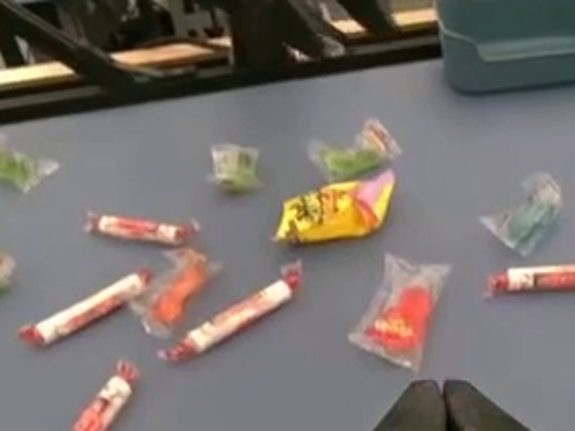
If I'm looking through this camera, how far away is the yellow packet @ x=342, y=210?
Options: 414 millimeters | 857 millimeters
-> 414 millimeters
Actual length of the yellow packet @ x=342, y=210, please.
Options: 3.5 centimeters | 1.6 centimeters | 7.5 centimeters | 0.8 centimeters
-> 7.5 centimeters
